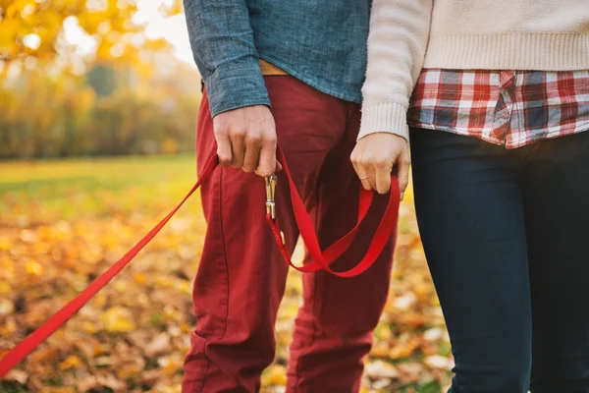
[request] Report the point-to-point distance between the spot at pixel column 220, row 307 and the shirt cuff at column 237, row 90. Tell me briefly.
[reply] About 0.36 meters apart.
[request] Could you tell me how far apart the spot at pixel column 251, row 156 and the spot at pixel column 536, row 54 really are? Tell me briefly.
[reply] Close to 0.44 meters.
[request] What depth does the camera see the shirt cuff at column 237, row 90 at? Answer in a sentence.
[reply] It's roughly 1.45 meters from the lens.
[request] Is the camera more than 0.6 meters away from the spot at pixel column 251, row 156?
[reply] Yes
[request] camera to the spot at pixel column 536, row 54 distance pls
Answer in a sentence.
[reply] It's 1.40 meters away.
